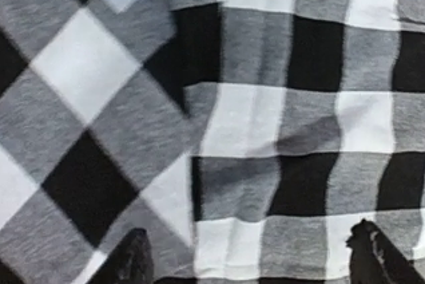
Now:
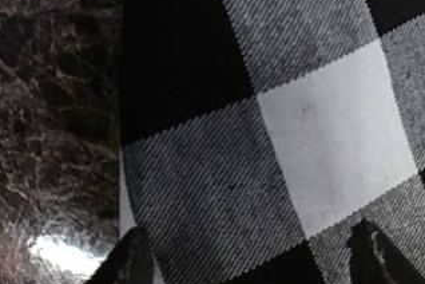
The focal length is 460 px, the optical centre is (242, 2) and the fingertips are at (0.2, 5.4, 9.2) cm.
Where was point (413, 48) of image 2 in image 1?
[3, 117]
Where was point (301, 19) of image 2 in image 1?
out of view
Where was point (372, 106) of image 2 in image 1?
out of view
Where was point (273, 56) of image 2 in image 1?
out of view
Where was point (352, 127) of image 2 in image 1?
out of view
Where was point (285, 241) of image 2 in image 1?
out of view
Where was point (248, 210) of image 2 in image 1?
out of view
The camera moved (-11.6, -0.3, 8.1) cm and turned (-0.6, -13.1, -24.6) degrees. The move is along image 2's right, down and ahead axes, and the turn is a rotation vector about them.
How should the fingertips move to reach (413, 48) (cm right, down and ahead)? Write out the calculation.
Match in image 1: (3, 117)
Lens distortion: too large to triangulate
Depth by eye ≈ 11.3 cm
Right of the camera ≈ 4.4 cm
Down from the camera ≈ 1.2 cm
From the fingertips = (right, down, depth) - fingertips = (4.4, 1.2, 11.3) - (0.2, 5.4, 9.2) = (4.2, -4.2, 2.1) cm
Between the fingers? no
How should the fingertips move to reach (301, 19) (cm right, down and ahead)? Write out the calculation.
Match in image 1: out of view, so can't triangulate
Depth by eye ≈ 10.3 cm
Right of the camera = (x - centre x) * depth / focal length = (301 - 242) * 10.3 / 460 = 1.3 cm
Down from the camera = (y - centre y) * depth / focal length = (19 - 2) * 10.3 / 460 = 0.4 cm
From the fingertips = (right, down, depth) - fingertips = (1.3, 0.4, 10.3) - (0.2, 5.4, 9.2) = (1.1, -5.0, 1.1) cm
Between the fingers? no
